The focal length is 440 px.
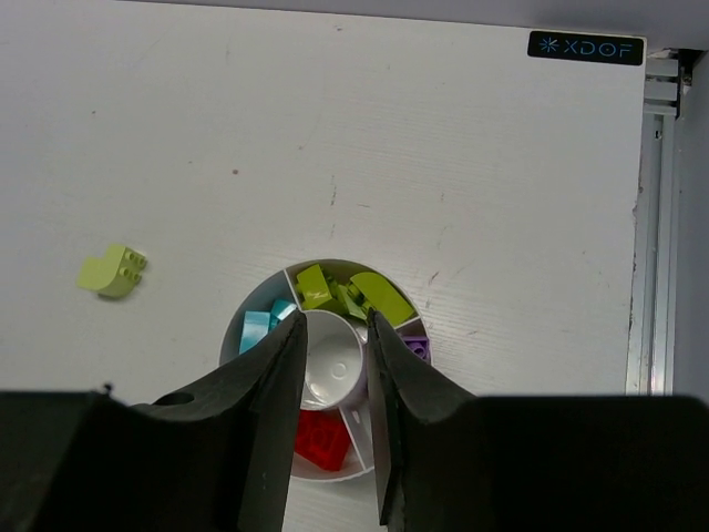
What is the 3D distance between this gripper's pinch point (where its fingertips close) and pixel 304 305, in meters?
0.163

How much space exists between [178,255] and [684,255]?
47.7cm

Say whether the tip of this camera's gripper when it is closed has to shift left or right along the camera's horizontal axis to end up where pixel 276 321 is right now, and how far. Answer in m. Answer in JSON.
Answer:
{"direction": "left", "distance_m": 0.050}

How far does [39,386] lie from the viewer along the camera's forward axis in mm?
419

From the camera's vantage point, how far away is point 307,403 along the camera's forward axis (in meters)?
0.264

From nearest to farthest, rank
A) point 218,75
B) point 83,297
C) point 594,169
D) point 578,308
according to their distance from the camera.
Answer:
1. point 578,308
2. point 594,169
3. point 83,297
4. point 218,75

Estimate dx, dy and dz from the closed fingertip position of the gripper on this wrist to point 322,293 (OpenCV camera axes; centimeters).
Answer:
(-1.6, -0.2, 15.8)

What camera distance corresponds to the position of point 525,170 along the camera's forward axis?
0.413 metres

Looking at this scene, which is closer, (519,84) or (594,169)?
(594,169)

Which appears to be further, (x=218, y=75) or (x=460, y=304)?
(x=218, y=75)

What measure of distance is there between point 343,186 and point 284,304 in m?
0.160

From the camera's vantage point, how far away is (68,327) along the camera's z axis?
1.421ft

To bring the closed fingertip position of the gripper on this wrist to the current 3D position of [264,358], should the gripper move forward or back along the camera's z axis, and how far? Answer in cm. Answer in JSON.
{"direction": "back", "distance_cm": 4.9}

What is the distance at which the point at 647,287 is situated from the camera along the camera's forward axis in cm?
37.7

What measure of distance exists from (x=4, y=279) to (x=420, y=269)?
1.444 feet

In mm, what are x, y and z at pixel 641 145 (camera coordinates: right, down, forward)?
(275, -122, 412)

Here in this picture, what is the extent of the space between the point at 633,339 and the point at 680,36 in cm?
31.6

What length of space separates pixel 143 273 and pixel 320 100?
260mm

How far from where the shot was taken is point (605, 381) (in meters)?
0.350

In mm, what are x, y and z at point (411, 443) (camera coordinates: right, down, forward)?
(6, 18, 46)

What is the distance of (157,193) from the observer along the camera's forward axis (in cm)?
46.4

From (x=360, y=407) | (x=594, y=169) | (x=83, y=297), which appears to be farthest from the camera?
(x=83, y=297)

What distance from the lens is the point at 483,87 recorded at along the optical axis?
17.54 inches

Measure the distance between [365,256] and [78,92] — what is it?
1.372 feet

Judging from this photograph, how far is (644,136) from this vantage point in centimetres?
41.7

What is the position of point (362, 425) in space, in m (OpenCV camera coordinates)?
(0.005, 0.100, 0.286)

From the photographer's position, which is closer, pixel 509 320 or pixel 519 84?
pixel 509 320
